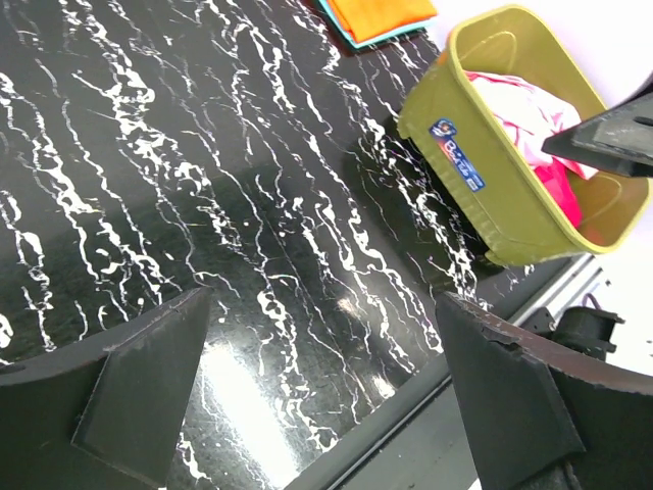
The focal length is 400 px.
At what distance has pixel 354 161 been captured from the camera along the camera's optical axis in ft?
2.017

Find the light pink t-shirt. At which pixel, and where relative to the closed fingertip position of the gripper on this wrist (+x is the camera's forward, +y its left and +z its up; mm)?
[522,104], offset (512, -329, 261)

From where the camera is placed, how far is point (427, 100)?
23.28 inches

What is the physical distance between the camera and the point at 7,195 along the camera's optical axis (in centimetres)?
41.0

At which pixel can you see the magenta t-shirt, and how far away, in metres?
[556,186], 0.680 metres

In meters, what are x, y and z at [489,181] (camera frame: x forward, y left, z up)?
(0.572, -0.233, 0.097)

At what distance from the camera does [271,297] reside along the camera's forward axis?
0.496 m

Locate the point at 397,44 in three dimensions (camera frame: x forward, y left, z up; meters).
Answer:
(0.743, -0.130, 0.384)

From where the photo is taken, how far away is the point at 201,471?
40.9 cm

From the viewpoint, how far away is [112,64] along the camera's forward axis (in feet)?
1.642

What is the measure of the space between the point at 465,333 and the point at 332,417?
0.405 meters

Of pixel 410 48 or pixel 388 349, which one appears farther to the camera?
pixel 410 48

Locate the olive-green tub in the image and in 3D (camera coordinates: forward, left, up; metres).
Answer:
[461, 155], at (0.586, -0.198, 0.138)

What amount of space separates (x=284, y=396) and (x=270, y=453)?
0.062 m

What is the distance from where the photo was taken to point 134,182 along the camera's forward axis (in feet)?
1.535

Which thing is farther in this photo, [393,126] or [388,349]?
[393,126]

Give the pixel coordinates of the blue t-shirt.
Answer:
(350, 38)

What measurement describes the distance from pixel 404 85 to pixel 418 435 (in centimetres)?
57.5

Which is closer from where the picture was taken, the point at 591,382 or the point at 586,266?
the point at 591,382

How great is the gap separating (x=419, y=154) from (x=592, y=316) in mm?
353

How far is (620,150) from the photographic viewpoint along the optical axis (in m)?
0.266
